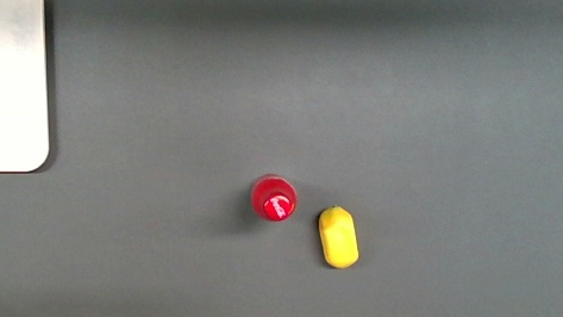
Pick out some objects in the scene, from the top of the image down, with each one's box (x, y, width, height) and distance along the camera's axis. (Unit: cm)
- red round object: [251, 174, 47, 48], 45.6 cm
- yellow block: [319, 206, 40, 62], 58.8 cm

